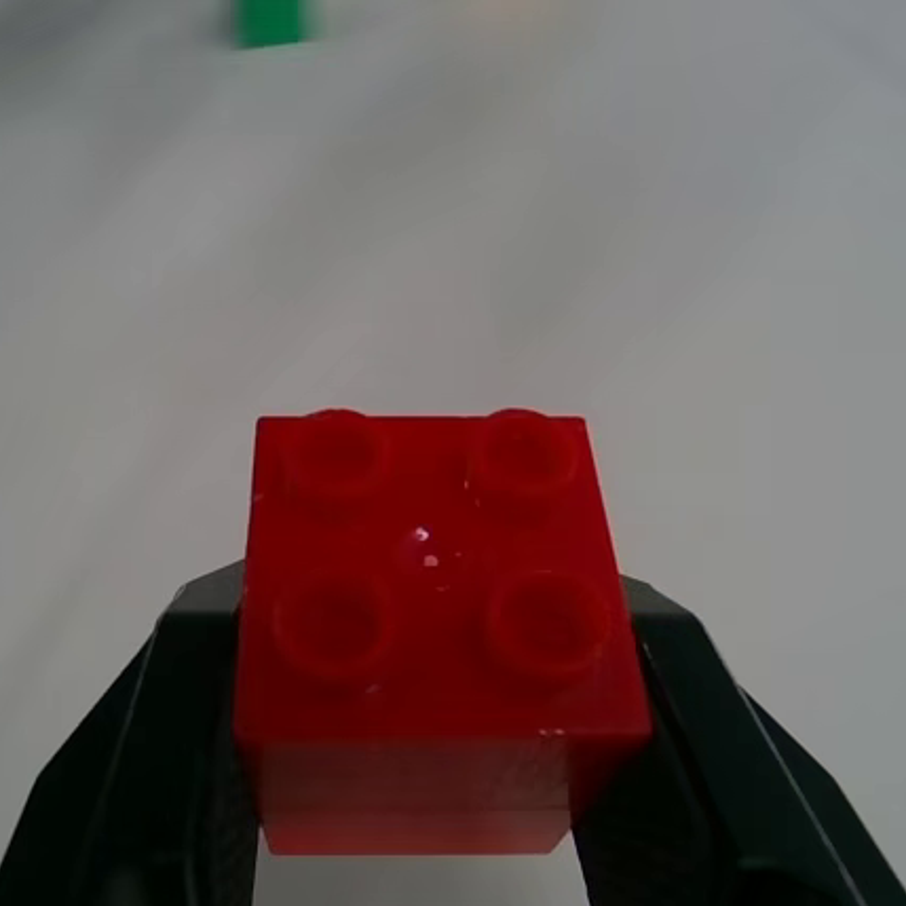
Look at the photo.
Query: would the glossy red cube be more than 1 cm across
Options: No | Yes
Result: Yes
Query: What is the distance between the camera and the glossy red cube?
Options: 19.8 cm | 3.6 cm | 11.3 cm | 6.4 cm
Result: 6.4 cm
